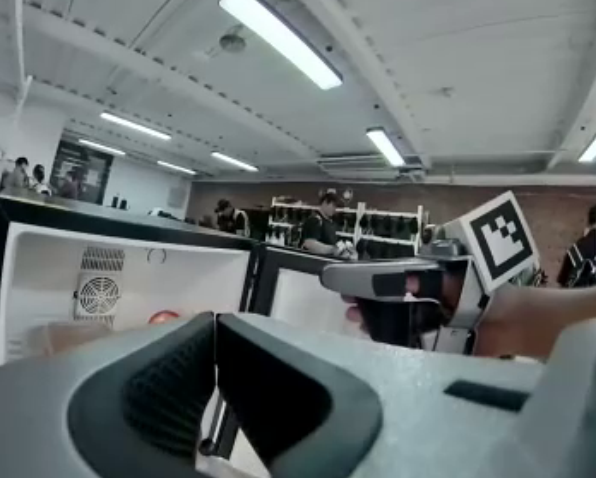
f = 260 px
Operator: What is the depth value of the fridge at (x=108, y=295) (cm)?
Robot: About 43.0 centimeters.
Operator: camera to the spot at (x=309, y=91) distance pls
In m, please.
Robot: Approximately 2.707 meters.
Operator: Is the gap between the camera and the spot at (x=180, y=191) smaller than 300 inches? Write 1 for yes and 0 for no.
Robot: 1
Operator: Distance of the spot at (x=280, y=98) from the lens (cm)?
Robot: About 290.2 centimeters.
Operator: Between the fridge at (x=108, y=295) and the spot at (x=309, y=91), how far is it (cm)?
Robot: Approximately 294.1 centimeters.
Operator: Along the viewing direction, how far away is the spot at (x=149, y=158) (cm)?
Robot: 364.7 centimeters or so.
